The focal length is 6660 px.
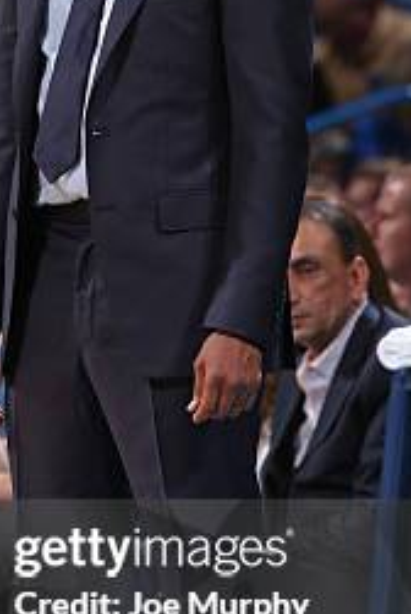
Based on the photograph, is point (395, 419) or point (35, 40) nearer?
point (35, 40)

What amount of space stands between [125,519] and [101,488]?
0.19 m

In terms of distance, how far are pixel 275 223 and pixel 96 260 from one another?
1.17 feet

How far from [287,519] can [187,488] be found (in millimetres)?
3037

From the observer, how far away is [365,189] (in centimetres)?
1935

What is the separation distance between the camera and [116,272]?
1092cm

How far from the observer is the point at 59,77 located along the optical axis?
11.1 m

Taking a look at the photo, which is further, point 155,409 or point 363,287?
point 363,287

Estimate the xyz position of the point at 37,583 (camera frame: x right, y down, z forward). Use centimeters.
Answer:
(-30, 49, 1178)

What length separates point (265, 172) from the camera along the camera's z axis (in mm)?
10824

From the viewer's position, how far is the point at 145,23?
11.0m

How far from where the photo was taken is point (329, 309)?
14404 mm

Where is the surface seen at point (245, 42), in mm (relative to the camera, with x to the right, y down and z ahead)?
(66, -434, 10941)

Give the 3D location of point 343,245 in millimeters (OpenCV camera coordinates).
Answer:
(301, -133, 14530)

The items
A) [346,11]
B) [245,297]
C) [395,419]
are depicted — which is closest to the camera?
[245,297]

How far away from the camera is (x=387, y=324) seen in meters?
14.4

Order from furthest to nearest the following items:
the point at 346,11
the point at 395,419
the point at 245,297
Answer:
the point at 346,11, the point at 395,419, the point at 245,297

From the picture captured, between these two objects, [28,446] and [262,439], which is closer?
[28,446]

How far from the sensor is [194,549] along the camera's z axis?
36.2ft

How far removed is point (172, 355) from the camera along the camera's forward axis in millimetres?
10883

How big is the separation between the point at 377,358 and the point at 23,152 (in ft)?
9.47

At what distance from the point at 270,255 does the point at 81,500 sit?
2.29 feet

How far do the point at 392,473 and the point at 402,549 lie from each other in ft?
0.64
